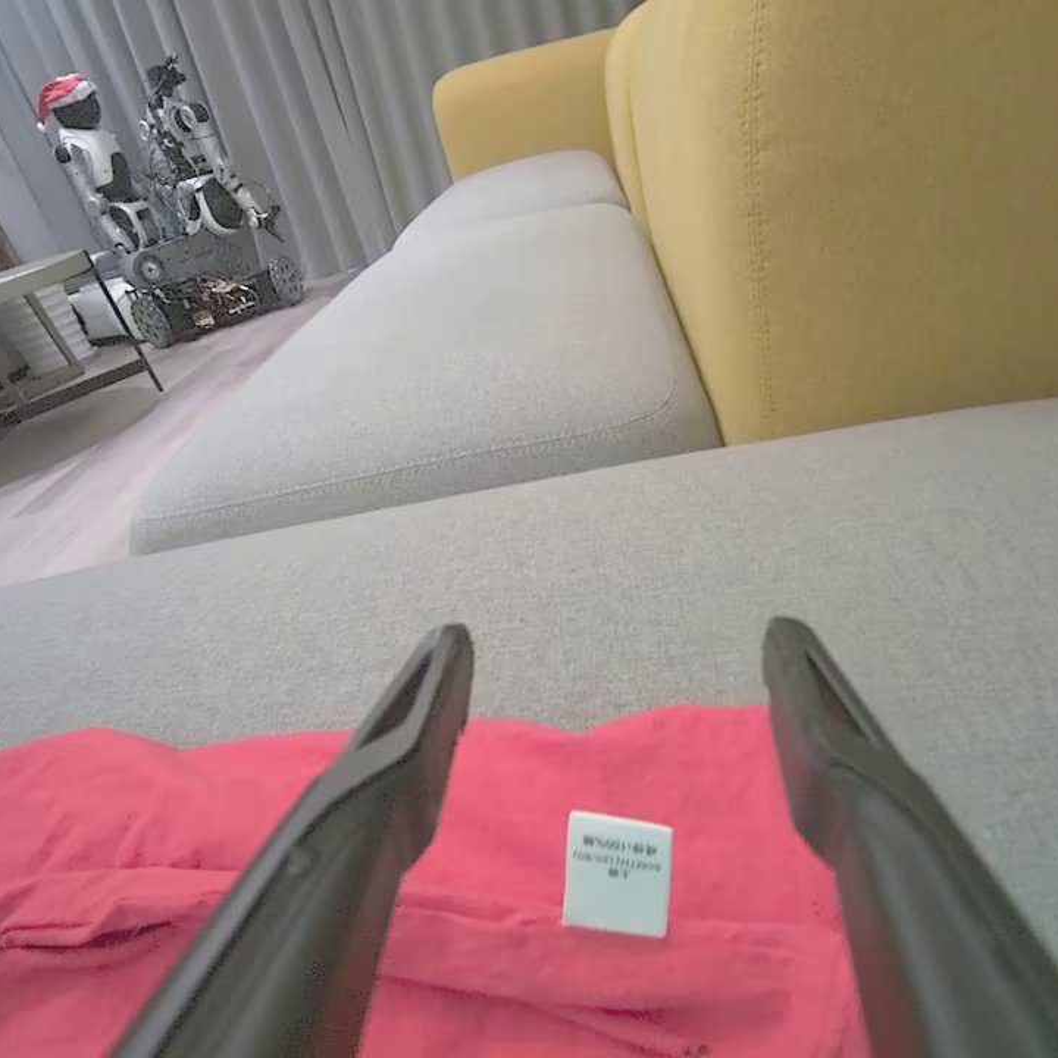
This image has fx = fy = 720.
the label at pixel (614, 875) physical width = 2.6 centimetres.
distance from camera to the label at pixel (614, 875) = 17.8 centimetres.
